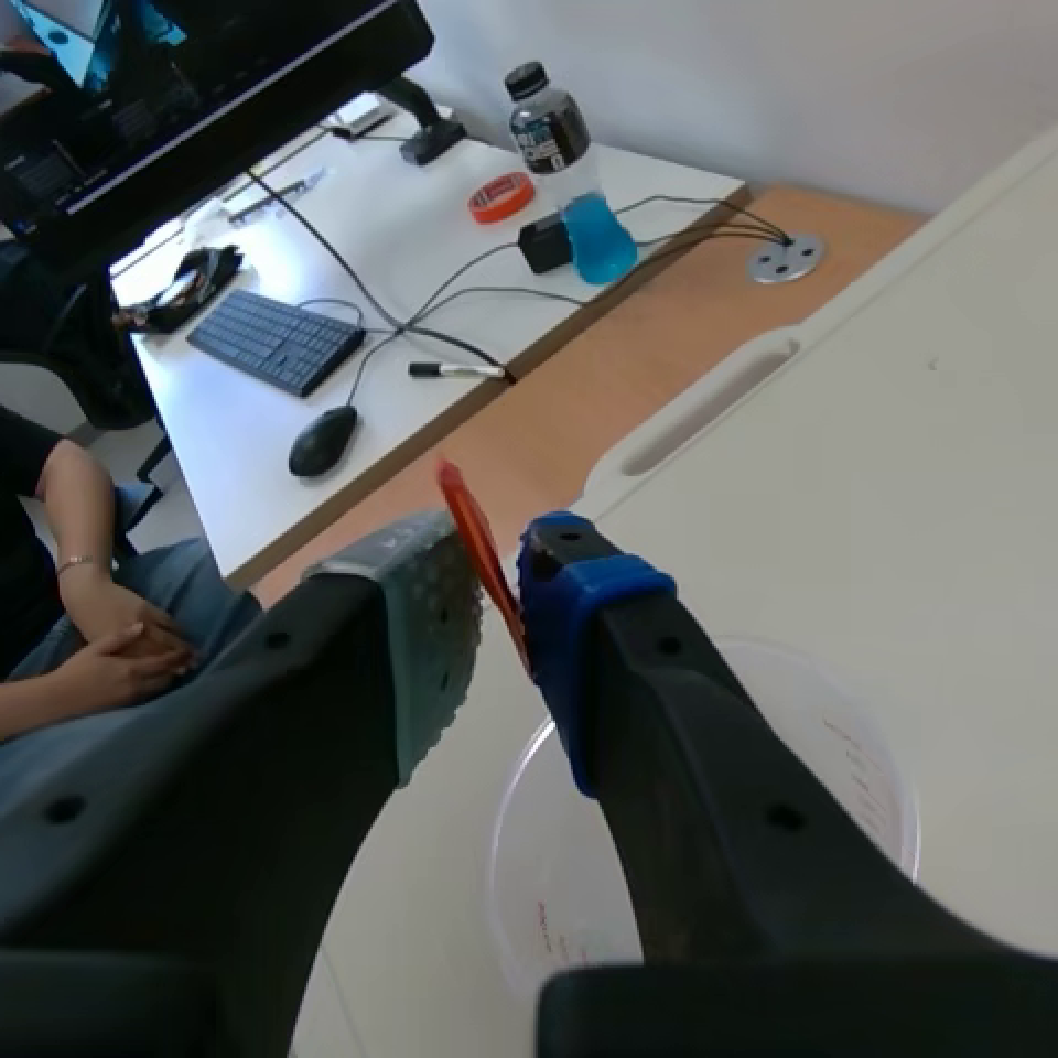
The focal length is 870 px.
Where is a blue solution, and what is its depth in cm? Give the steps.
Location: (605, 252)
Edge pixels: (577, 199), (617, 279)
Size in the image = √((617 - 577)² + (279 - 199)²) = 89 px
Actual size ≈ 9.3 cm
Distance = focal length · actual size / size in the image = 870 · 9.3 / 89 = 90.9 cm
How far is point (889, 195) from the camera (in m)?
0.813
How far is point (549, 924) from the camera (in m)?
0.197
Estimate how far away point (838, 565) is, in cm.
31.0
